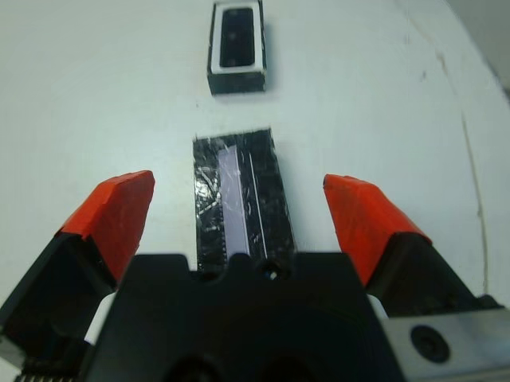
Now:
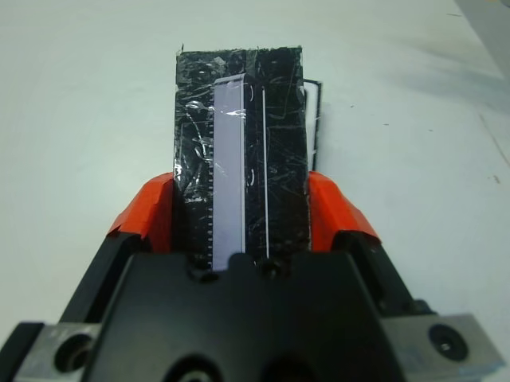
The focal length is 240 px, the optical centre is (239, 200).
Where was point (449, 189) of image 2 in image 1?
[374, 51]
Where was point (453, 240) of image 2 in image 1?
[375, 84]
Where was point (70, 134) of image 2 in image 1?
[77, 82]
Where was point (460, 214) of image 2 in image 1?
[382, 66]
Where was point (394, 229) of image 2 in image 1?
[329, 87]
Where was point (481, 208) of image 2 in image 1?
[401, 58]
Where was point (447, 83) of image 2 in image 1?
out of view
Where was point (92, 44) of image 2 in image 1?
[64, 13]
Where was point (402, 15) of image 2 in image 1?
out of view
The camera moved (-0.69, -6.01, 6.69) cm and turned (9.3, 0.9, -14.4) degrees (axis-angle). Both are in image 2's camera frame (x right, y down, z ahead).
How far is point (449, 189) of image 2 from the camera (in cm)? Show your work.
Same point in image 1: (374, 51)
Lens distortion: small
With the camera's turn undone = (374, 51) rotated by (-9.3, -0.9, 14.4) degrees = (385, 135)
Disparity in x = 385 - 449 = -64 px
Pixels from centre = 385 - 239 = 146 px
Depth = (focal length * move right - pixels from centre * move ahead) / disparity = (240 * (-0.69) - 146 * 6.69) / (-64) = (-165.6 - 976.74) / (-64) = -1142.34 / (-64) = 17.8 cm
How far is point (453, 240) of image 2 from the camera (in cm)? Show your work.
Same point in image 1: (375, 84)
Lens distortion: small
With the camera's turn undone = (375, 84) rotated by (-9.3, -0.9, 14.4) degrees = (382, 163)
Disparity in y = 163 - 240 = -77 px
Pixels from centre = 163 - 200 = -37 px
Depth = (focal length * move down - pixels from centre * move ahead) / disparity = (240 * (-6.01) - (-37) * 6.69) / (-77) = (-1442.4 - (-247.53)) / (-77) = -1194.87 / (-77) = 15.5 cm
